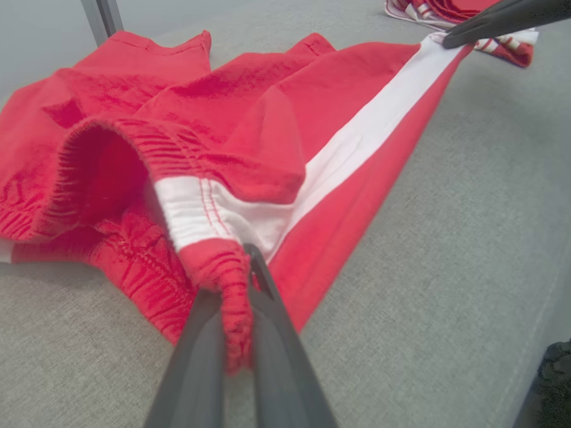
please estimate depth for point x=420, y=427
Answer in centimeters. 13.9 cm from the camera.
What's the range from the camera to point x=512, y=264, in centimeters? About 19.7 cm from the camera.
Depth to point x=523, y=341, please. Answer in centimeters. Maybe 17.1 cm.
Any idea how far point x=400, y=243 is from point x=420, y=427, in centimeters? ~10.1 cm
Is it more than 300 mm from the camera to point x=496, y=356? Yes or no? No.
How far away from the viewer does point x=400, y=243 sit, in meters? Close to 0.202 m.
